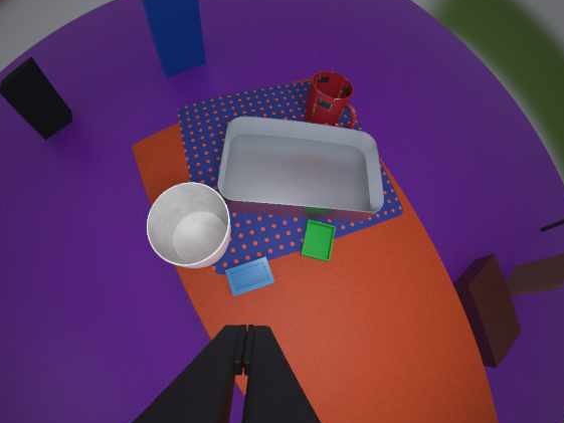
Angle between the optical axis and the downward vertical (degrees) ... 21
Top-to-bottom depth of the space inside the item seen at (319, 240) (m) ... 0.011
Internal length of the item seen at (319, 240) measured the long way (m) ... 0.062
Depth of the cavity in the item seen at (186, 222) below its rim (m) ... 0.102
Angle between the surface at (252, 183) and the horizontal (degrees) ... 0
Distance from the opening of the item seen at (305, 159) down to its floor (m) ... 0.058
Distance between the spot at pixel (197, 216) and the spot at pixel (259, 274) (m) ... 0.161
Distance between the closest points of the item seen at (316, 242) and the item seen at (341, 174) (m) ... 0.007
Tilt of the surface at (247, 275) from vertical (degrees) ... 90
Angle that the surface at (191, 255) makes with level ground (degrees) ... 0
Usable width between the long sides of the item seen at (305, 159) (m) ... 0.181
